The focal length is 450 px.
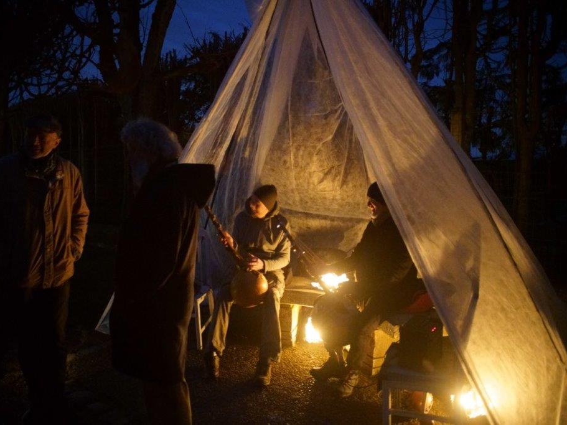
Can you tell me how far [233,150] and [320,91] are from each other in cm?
119

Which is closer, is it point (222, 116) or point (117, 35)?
point (222, 116)

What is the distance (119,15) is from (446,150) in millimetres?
4814

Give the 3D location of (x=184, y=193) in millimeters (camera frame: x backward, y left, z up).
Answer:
(-1989, 443, 84)

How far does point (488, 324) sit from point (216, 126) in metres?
2.95

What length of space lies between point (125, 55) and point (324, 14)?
3458mm

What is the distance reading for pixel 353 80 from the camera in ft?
9.53

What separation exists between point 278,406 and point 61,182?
84.9 inches

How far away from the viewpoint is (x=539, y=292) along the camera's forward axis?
2736 mm

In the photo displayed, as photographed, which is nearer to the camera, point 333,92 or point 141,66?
point 333,92

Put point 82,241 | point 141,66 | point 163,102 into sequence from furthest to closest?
1. point 163,102
2. point 141,66
3. point 82,241

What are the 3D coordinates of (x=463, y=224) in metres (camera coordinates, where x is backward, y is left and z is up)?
(-2.60, -1.03, -0.07)

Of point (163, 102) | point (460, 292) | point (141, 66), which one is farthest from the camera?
point (163, 102)

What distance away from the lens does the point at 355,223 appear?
5309 millimetres

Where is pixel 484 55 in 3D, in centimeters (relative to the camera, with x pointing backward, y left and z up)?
(-738, -328, 257)

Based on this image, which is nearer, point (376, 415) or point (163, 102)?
point (376, 415)

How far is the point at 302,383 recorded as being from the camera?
142 inches

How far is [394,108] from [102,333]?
3.52m

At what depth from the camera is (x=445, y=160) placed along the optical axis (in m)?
2.74

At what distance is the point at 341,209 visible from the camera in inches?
211

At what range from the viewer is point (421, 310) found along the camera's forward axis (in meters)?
3.32

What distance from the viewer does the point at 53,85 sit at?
5.26 metres

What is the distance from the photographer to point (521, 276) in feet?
8.63
